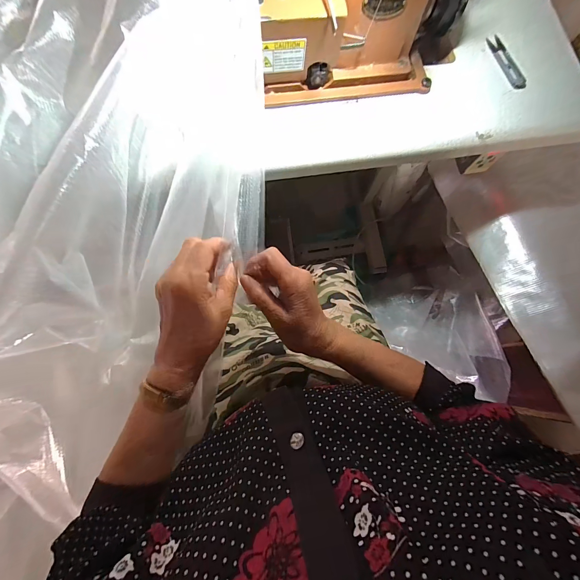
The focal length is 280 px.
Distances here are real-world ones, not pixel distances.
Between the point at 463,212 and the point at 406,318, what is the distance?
425mm

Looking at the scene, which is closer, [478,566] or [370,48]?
[478,566]

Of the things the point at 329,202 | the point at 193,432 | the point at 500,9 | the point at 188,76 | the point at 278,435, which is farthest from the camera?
the point at 329,202

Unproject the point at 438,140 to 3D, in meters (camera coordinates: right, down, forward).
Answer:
(0.225, -0.227, 0.424)

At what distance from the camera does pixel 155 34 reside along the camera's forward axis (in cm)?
29.8

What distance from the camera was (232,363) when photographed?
0.43m

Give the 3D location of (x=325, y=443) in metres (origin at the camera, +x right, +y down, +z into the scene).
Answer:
(0.030, 0.129, 0.235)

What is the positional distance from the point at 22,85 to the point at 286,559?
1.800ft

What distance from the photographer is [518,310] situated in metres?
0.59

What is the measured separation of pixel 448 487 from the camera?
0.641 ft

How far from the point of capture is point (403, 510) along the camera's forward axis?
0.19 m

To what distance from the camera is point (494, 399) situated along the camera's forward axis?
2.595 ft

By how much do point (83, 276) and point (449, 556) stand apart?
1.254 feet

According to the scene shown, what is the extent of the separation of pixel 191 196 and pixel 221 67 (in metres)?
0.17

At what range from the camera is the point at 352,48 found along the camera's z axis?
1.256 feet

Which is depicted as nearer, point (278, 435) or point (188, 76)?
point (278, 435)

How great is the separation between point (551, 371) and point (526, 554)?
527mm

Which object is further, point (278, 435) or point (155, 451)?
point (155, 451)

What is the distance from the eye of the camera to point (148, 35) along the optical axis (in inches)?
11.55

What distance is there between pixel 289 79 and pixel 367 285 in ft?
2.44

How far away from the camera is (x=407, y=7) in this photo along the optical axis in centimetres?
35.1

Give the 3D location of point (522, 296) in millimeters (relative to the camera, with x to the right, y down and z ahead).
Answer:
(486, 13, 585)

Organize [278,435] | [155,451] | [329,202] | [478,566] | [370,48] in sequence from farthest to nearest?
[329,202]
[370,48]
[155,451]
[278,435]
[478,566]
